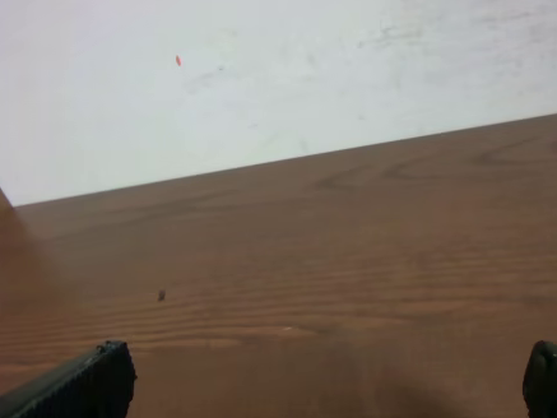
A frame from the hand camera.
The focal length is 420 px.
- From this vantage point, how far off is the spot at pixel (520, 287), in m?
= 0.305
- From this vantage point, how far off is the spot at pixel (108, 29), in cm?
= 56.1
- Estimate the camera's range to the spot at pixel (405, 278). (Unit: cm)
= 34.8
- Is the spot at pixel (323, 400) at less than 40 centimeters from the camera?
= yes
